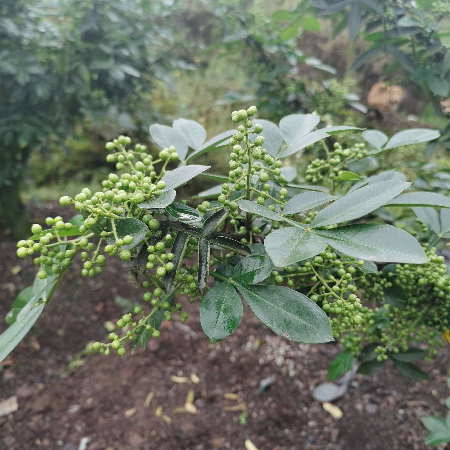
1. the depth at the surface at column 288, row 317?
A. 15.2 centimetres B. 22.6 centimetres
B
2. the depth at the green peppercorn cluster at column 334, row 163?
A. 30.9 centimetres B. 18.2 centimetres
A
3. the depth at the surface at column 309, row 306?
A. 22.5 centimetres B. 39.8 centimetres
A
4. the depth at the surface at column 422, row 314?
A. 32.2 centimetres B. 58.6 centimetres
A
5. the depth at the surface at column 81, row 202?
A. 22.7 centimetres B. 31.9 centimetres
A
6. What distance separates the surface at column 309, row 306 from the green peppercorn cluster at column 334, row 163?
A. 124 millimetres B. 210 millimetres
A
